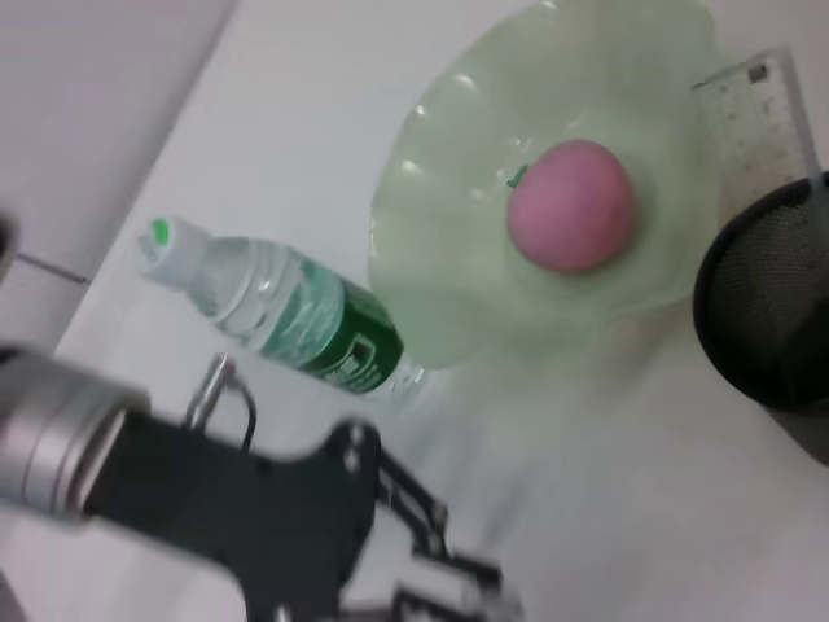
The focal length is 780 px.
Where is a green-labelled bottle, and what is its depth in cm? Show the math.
Pixel: (299, 318)
Endpoints: (244, 346), (297, 251)
Span in pixels = sqrt((297 - 244)**2 + (346 - 251)**2) = 109 px
True span ~ 5.5 cm
Distance from the camera = focal length * true span / span in pixels = 780 * 5.5 / 109 = 39.4 cm
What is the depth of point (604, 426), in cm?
38.5
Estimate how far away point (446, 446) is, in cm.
43.8
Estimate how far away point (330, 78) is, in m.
0.634
